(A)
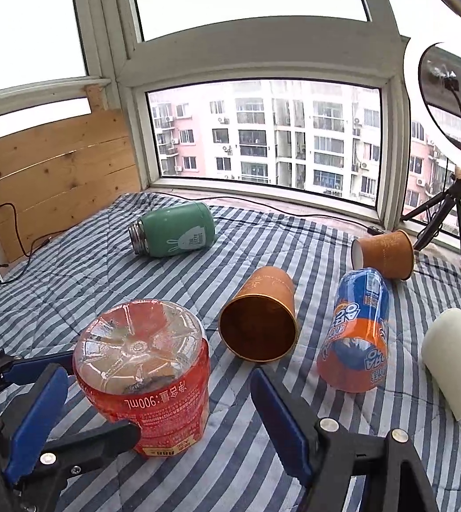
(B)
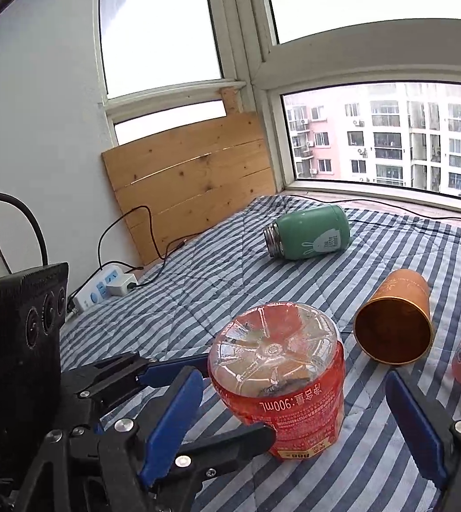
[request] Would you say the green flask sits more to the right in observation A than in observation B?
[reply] no
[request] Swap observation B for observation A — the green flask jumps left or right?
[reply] left
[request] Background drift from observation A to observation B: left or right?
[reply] right
